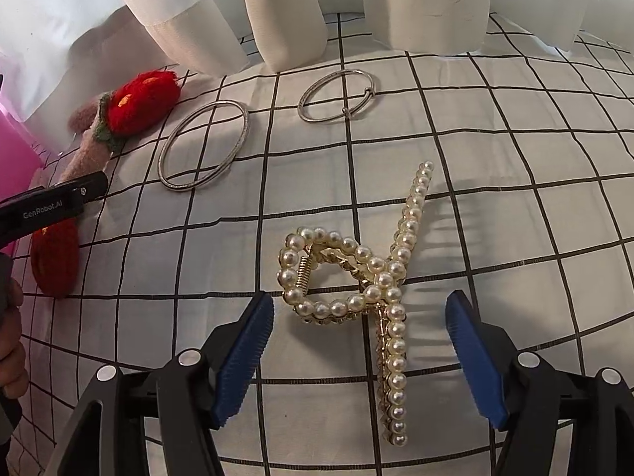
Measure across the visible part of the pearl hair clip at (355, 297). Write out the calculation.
Actual size ≈ 4.0 cm
Endpoints: (283, 291), (401, 302)
Apparent size = √((401 − 283)² + (302 − 291)²) = 119 px
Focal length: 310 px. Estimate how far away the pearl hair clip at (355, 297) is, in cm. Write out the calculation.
Distance = focal length × actual size ÷ apparent size = 310 × 4.0 ÷ 119 = 10.4 cm
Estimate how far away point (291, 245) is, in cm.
9.7
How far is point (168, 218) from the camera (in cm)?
15.5
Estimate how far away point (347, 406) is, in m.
0.108
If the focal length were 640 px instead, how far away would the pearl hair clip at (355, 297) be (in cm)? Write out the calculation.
Distance = focal length × actual size ÷ apparent size = 640 × 4.0 ÷ 119 = 21.5 cm
